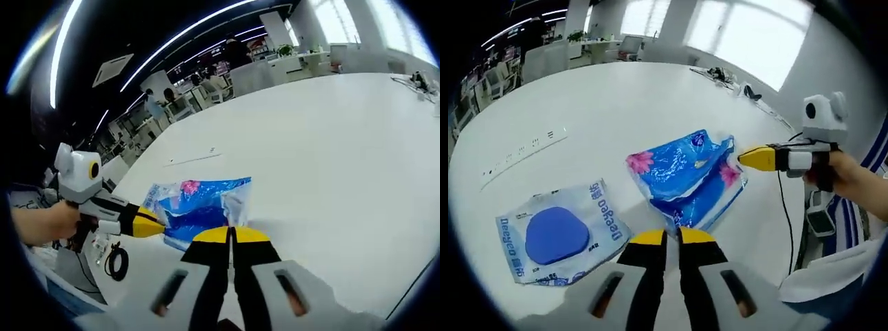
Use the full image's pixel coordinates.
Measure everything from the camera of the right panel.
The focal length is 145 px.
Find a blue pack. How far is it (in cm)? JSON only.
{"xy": [685, 176], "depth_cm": 14.7}
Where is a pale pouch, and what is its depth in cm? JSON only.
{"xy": [604, 224], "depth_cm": 15.9}
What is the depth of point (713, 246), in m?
0.077
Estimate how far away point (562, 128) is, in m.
0.254
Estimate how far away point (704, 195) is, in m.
0.150
